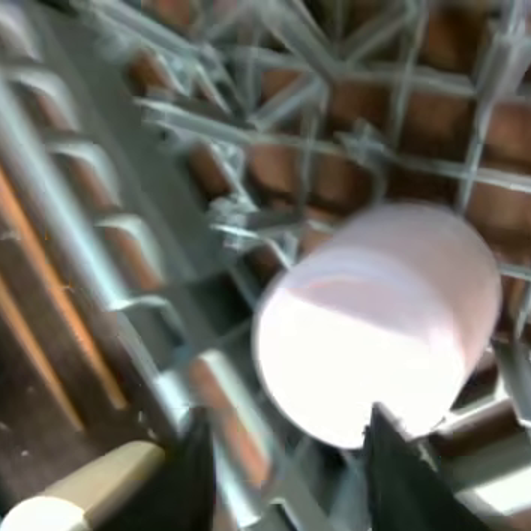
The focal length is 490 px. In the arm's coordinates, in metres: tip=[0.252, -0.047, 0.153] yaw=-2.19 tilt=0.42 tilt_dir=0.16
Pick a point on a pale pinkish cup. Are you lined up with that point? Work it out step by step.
Pale pinkish cup: pixel (377, 317)
Where the gripper would land: (324, 378)
Gap right in the picture ≈ 0.014 m
Gap up in the picture ≈ 0.018 m
Picture right, in the arm's axes = (cos(yaw), sin(yaw)) = (cos(-2.19), sin(-2.19)) = (-0.580, -0.814)
Picture up, in the arm's axes = (-sin(yaw), cos(yaw)) = (0.814, -0.580)
Move = gap right × picture right + gap up × picture up = 0.014 × (-0.580, -0.814) + 0.018 × (0.814, -0.580) = (0.007, -0.022) m
Target = tip + move = (0.252, -0.047) + (0.007, -0.022) = (0.259, -0.069) m
Distance to move = √(0.007² + (-0.022)²) = 0.023 m
Lined up (within 0.02 m)? 0.023 ≥ 0.02, so no
